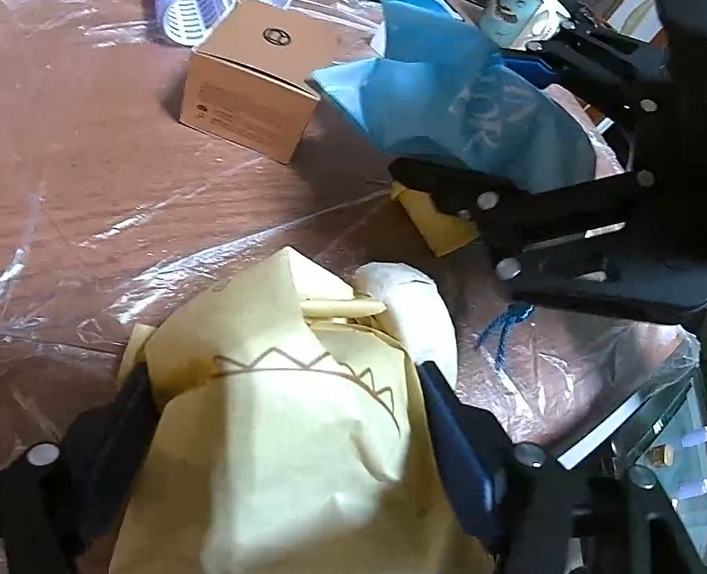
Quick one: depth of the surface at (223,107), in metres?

About 0.167 metres.

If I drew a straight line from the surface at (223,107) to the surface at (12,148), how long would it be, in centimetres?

About 9.8 centimetres.

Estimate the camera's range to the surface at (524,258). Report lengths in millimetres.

About 129 millimetres.

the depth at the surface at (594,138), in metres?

About 0.405 metres.

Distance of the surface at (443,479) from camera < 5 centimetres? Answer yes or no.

No.

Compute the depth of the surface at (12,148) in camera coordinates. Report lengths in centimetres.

About 13.4 centimetres.

